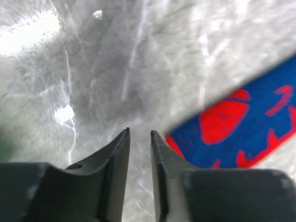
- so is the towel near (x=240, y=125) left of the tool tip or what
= nope
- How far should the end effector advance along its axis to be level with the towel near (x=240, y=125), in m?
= 0.041
